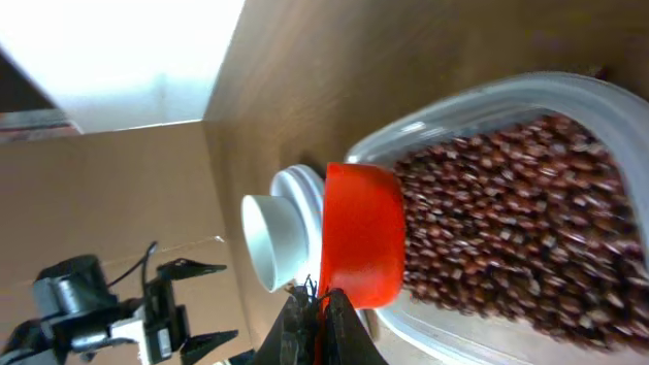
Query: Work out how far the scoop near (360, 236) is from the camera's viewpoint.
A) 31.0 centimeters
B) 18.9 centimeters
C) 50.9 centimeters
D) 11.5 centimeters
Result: D)
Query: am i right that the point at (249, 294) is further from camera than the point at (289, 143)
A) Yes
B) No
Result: A)
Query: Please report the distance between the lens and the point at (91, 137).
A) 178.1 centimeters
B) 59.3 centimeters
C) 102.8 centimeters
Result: C)
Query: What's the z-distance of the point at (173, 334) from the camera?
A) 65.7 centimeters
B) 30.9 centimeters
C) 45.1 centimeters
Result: C)
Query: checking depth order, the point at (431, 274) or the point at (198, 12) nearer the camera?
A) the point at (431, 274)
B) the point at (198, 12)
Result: A)
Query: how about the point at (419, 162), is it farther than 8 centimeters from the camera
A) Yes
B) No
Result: A)
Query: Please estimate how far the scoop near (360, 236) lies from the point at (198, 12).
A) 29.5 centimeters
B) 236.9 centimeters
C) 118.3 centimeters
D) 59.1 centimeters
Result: D)
